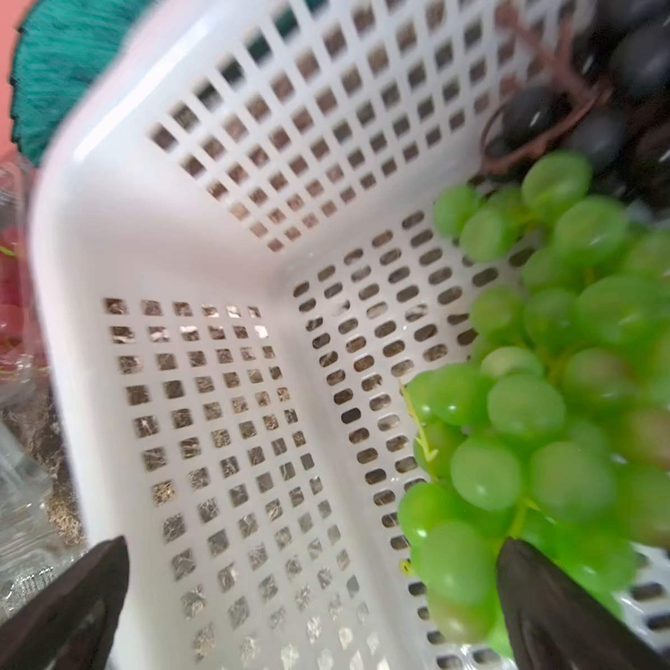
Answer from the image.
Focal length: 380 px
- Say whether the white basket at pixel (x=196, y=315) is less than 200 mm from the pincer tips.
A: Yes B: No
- A
